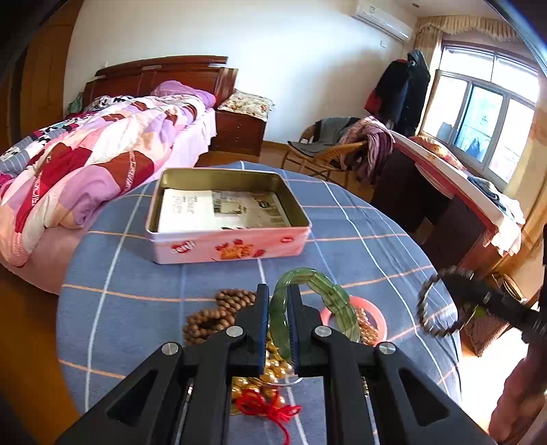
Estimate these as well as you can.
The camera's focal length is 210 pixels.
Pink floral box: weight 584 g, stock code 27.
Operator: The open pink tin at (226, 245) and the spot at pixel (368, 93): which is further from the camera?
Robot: spot at pixel (368, 93)
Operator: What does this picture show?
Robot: A bedroom with a bed covered in colourful bedding, a chair, and a blue striped cloth in front holding an open box and a pile of beads and jewellery, with a dark gripper at the bottom.
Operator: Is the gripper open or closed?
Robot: It looks open.
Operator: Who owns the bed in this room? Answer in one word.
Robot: Unknown
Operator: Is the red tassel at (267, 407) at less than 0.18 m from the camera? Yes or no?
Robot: yes
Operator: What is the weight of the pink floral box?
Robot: The pink floral box weighs 584 g.
